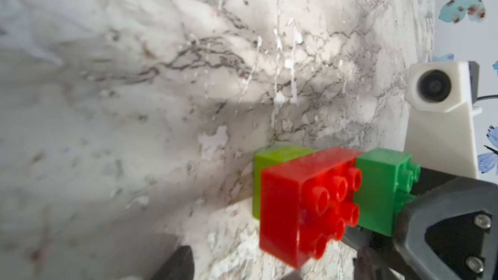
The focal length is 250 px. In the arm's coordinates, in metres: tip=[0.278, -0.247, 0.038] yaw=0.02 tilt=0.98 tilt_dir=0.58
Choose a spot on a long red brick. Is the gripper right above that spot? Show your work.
Long red brick: pixel (300, 208)
Spot straight below the gripper: (226, 236)
Error right in the picture ≈ 0.002 m
Error up in the picture ≈ 0.020 m
Picture right, in the arm's axes = (cos(yaw), sin(yaw)) = (cos(0.02), sin(0.02)) = (1.000, 0.020)
Picture up, in the arm's axes = (-sin(yaw), cos(yaw)) = (-0.020, 1.000)
Move = error right * picture right + error up * picture up = 0.002 * (1.000, 0.020) + 0.020 * (-0.020, 1.000) = (0.002, 0.020) m
Target = tip + move = (0.278, -0.247) + (0.002, 0.020) = (0.280, -0.227) m
Distance to move = sqrt(0.002^2 + 0.020^2) = 0.02010 m
Lined up (within 0.02 m)? 0.02010 >= 0.02, so no
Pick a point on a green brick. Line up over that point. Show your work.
Green brick: pixel (382, 189)
Spot straight below the gripper: (226, 236)
Error right in the picture ≈ 0.047 m
Error up in the picture ≈ 0.018 m
Picture right, in the arm's axes = (cos(yaw), sin(yaw)) = (cos(0.02), sin(0.02)) = (1.000, 0.020)
Picture up, in the arm's axes = (-sin(yaw), cos(yaw)) = (-0.020, 1.000)
Move = error right * picture right + error up * picture up = 0.047 * (1.000, 0.020) + 0.018 * (-0.020, 1.000) = (0.047, 0.019) m
Target = tip + move = (0.278, -0.247) + (0.047, 0.019) = (0.325, -0.228) m
Distance to move = sqrt(0.047^2 + 0.019^2) = 0.051 m
Lined up already (within 0.02 m)? 0.051 >= 0.02, so no
